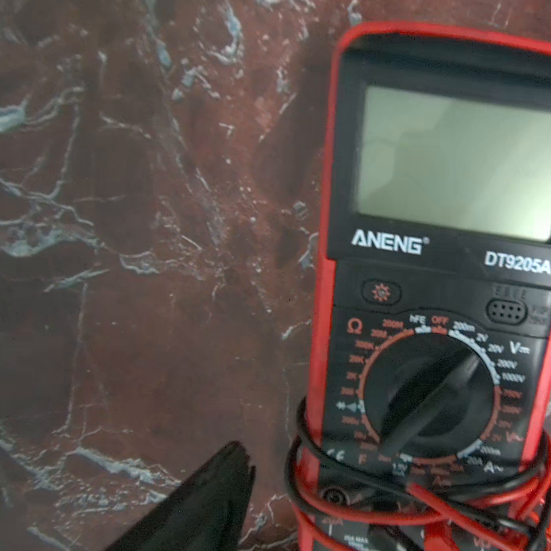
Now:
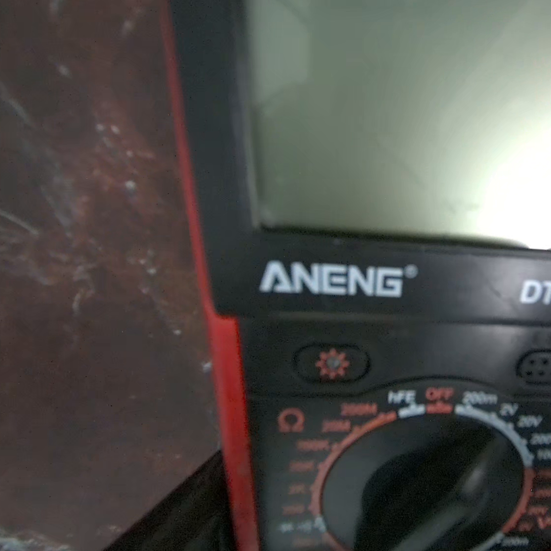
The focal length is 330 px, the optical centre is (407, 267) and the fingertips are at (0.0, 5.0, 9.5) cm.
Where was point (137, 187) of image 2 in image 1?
[256, 220]
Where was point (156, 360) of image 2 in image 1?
[254, 330]
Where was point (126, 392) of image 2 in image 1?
[233, 354]
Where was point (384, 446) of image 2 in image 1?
[406, 354]
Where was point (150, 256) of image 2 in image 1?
[258, 261]
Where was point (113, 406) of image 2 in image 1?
[225, 364]
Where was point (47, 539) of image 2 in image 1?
[168, 473]
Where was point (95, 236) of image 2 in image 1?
[230, 249]
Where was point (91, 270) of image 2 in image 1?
[225, 271]
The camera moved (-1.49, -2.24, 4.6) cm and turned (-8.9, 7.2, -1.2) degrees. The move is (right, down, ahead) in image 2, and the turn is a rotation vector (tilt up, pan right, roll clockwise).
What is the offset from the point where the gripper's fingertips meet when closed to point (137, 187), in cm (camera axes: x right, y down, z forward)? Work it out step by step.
Match in image 1: (256, 220)
Lens distortion: small
With the camera's turn undone = (256, 220) rotated by (8.9, -7.2, 1.2) degrees = (197, 157)
Parallax in x = 197 − 137 = 60 px
Pixels from centre = 197 − 407 = -210 px
Depth = (focal length × move right − pixels from centre × move ahead) / parallax = (330 × (-1.49) − (-210) × 4.6) / 60 = (-491.7 − (-966)) / 60 = 474.3 / 60 = 7.9 cm
Right of the camera = (x − centre x) × depth / focal length = (137 − 407) × 7.9 / 330 = -6.5 cm
Down from the camera = (y − centre y) × depth / focal length = (187 − 267) × 7.9 / 330 = -1.9 cm
Offset = (right, down, depth) − fingertips = (-6.5, -1.9, 7.9) − (0.0, 5.0, 9.5) = (-6.5, -6.9, -1.6) cm
Between the fingers? no
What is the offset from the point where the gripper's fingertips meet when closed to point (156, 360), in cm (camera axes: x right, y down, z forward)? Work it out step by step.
Match in image 1: (254, 330)
Lens distortion: small
With the camera's turn undone = (254, 330) rotated by (8.9, -7.2, 1.2) degrees = (203, 277)
Parallax in y = 277 − 360 = -83 px
Pixels from centre = 277 − 267 = 10 px
Depth = (focal length × move down − pixels from centre × move ahead) / parallax = (330 × (-2.24) − 10 × 4.6) / (-83) = (-739.2 − 46) / (-83) = -785.2 / (-83) = 9.5 cm
Right of the camera ≈ -7.2 cm
Down from the camera ≈ 2.5 cm
Offset = (right, down, depth) − fingertips = (-7.2, 2.5, 9.5) − (0.0, 5.0, 9.5) = (-7.2, -2.5, 0.0) cm
Between the fingers? no
